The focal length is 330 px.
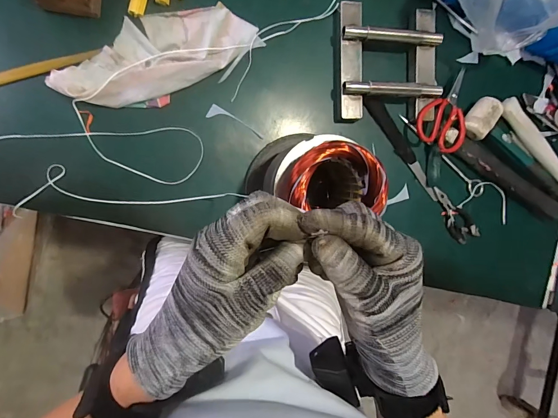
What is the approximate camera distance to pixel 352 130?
23.11 inches

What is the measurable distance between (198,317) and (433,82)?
1.907 feet

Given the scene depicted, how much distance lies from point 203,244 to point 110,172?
0.400 meters

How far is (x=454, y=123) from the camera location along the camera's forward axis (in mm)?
604

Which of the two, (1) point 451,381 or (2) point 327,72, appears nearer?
(2) point 327,72

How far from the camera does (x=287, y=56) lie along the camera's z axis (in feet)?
1.838

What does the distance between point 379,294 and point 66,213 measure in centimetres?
50.9

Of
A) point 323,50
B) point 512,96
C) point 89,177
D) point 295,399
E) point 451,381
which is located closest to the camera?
point 295,399

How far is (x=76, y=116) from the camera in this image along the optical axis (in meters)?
0.489

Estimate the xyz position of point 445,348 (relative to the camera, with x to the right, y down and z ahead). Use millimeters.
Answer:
(701, 584, 1465)

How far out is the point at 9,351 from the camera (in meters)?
1.243

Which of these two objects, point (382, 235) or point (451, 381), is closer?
point (382, 235)

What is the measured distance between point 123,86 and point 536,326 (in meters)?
1.833

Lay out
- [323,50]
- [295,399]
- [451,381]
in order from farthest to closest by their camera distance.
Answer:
[451,381], [323,50], [295,399]

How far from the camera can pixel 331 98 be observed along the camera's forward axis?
0.577 metres

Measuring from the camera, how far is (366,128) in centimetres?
59.3

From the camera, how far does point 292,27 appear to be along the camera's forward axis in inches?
21.69

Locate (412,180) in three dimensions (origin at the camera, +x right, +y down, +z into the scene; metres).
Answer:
(0.243, -0.054, 0.614)

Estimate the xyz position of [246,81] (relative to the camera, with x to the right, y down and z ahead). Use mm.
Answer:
(-56, -217, 548)

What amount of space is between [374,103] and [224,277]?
49.5 cm

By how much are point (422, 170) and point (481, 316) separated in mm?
1215

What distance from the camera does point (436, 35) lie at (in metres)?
0.564

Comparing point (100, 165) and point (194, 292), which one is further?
point (100, 165)
